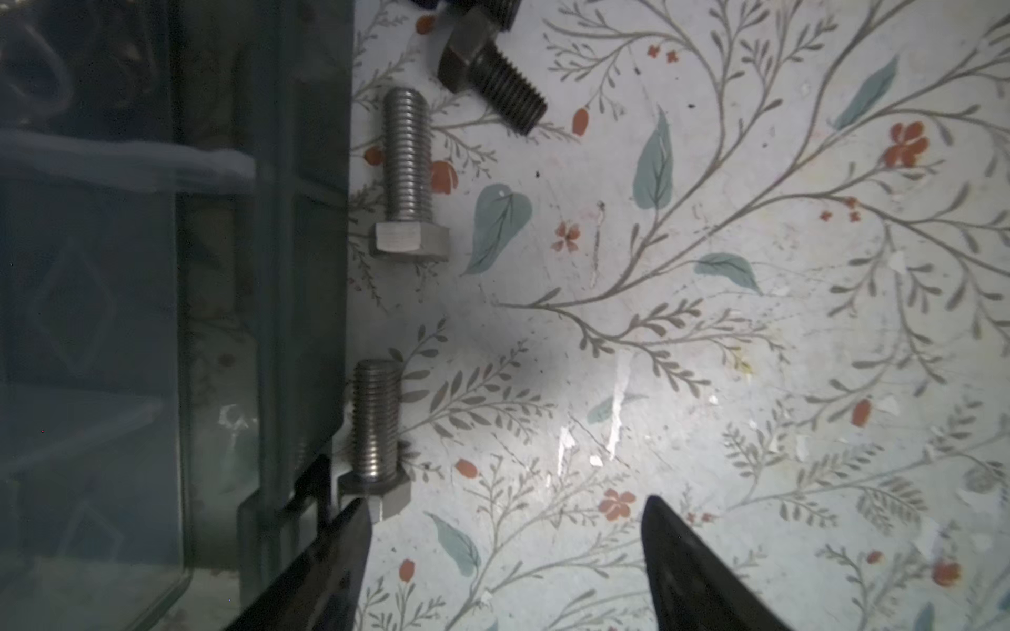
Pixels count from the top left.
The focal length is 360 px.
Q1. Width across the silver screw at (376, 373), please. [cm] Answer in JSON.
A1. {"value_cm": 1.5}

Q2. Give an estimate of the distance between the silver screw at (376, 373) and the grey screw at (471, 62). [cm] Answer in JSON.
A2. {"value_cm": 9.7}

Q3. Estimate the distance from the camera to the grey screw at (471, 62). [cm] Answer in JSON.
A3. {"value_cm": 10.4}

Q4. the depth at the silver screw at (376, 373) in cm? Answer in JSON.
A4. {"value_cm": 12.3}

